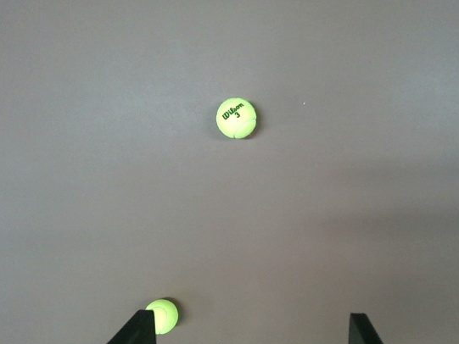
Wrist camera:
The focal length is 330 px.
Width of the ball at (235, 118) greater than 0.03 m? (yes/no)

Yes.

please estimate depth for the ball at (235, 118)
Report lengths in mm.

544

